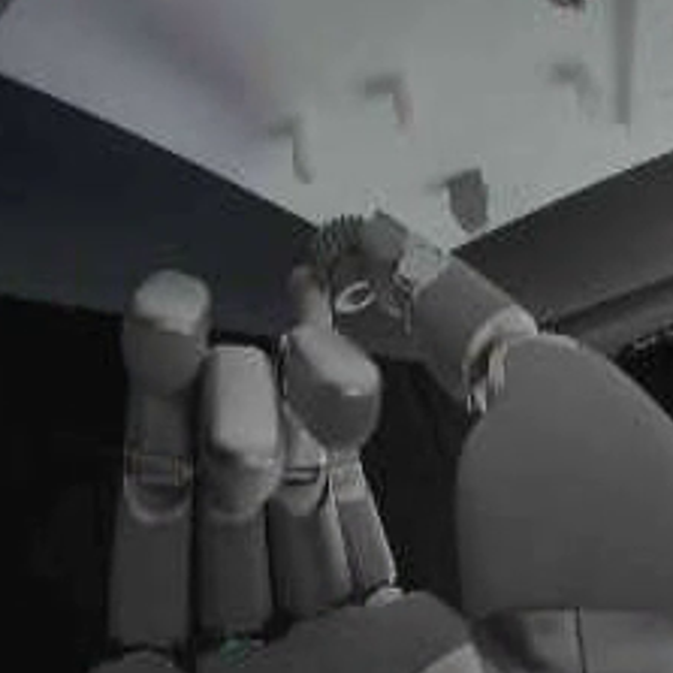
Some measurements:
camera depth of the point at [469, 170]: 19cm
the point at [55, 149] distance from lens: 13cm
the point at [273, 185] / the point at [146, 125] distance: 6cm
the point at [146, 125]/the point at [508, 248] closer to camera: The point at [146, 125]
